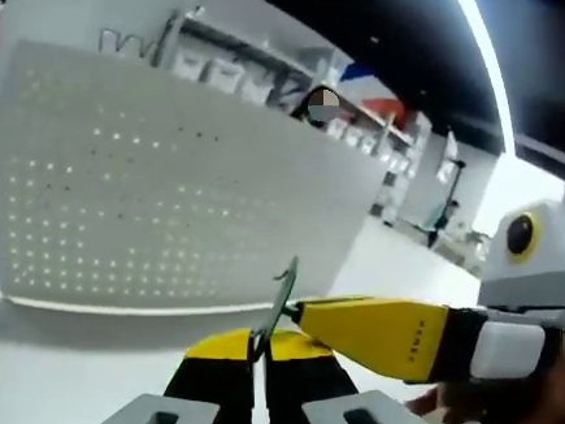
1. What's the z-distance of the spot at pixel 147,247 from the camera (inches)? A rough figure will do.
14 in
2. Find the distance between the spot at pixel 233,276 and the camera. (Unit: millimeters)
481 mm
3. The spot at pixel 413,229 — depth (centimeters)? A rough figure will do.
216 cm
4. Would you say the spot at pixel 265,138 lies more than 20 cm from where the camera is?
yes
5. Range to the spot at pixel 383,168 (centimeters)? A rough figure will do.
61 cm
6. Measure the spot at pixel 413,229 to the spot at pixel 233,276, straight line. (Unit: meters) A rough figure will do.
2.06 m
